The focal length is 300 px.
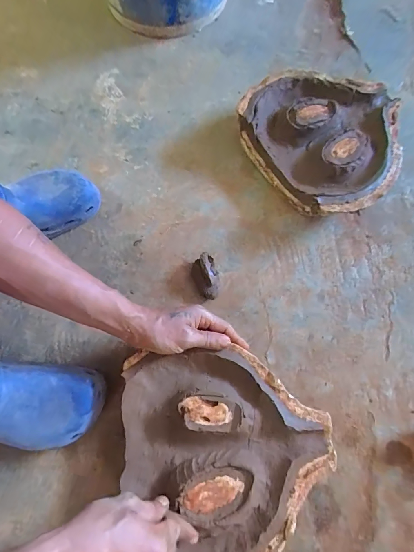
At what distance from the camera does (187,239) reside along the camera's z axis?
0.517 metres

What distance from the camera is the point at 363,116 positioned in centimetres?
51.8

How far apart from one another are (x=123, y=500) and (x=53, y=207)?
1.360 feet

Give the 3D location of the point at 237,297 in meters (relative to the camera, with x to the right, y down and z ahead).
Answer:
(0.050, 0.035, 0.488)

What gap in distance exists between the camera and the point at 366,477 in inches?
16.38

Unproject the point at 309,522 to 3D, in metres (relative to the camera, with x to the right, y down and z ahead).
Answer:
(0.136, 0.328, 0.404)

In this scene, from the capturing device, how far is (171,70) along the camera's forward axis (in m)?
0.635

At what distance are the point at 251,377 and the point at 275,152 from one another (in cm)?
36.9

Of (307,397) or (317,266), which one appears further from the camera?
(317,266)

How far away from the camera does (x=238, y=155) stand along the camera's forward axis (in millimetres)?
547

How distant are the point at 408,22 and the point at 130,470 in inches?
34.31

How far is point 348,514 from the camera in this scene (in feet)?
1.340

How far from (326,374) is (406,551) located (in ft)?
0.764

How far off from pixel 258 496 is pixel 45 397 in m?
0.297

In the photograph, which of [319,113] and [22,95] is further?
[22,95]

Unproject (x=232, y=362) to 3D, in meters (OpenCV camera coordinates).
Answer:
(0.035, 0.119, 0.416)

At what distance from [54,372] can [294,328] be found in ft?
1.170

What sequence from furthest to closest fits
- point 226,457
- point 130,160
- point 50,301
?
point 130,160 > point 226,457 > point 50,301

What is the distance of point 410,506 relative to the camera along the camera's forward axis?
0.407m

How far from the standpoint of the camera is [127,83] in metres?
0.609

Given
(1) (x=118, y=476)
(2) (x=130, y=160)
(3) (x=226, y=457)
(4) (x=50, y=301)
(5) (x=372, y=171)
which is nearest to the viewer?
(4) (x=50, y=301)

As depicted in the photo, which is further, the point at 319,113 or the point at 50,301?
the point at 319,113

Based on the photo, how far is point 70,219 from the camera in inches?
19.86
